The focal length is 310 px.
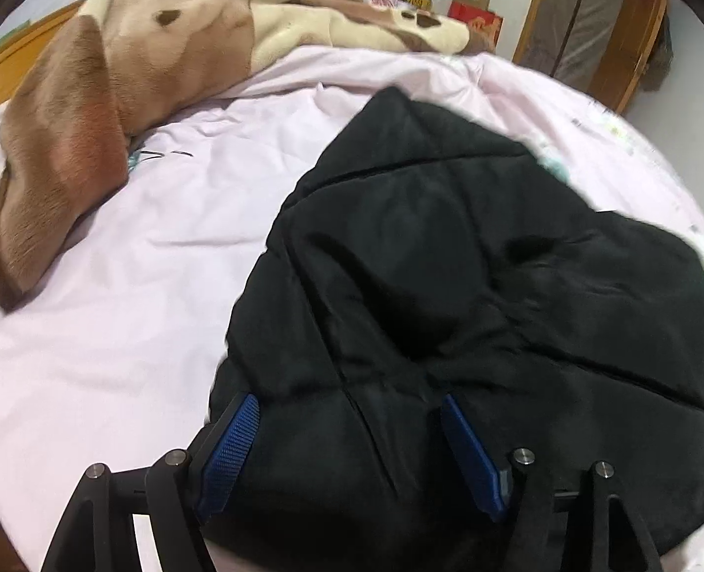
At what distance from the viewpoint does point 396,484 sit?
0.289 feet

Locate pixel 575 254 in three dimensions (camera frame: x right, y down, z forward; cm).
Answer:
(11.3, -1.9, 12.4)

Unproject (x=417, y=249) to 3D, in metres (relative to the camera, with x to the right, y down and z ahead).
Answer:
(0.026, -0.015, 0.121)

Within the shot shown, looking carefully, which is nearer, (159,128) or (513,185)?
(513,185)

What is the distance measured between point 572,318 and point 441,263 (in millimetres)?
67

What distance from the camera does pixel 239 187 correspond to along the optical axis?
270 millimetres

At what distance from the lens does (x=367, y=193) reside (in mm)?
126

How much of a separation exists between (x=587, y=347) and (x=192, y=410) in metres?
0.216

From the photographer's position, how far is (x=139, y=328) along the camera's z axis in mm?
182

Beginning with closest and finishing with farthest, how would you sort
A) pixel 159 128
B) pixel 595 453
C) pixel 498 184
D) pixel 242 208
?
pixel 595 453
pixel 498 184
pixel 242 208
pixel 159 128

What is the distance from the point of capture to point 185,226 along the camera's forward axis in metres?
0.240

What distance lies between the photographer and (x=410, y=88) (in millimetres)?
393

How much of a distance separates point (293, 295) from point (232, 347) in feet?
0.113

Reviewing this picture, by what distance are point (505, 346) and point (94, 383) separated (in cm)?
25.2

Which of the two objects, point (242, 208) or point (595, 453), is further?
point (242, 208)

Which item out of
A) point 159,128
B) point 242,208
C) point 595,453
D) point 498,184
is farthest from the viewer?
point 159,128

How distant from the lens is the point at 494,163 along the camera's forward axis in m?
0.133

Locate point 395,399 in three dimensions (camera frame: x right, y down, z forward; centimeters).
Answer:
(1.6, 4.1, 10.6)

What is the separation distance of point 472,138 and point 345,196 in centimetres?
7.5

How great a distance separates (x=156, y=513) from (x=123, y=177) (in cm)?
35.6

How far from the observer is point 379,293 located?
117 millimetres

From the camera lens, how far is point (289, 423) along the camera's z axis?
102 mm

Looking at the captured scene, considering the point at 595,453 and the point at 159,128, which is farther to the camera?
the point at 159,128
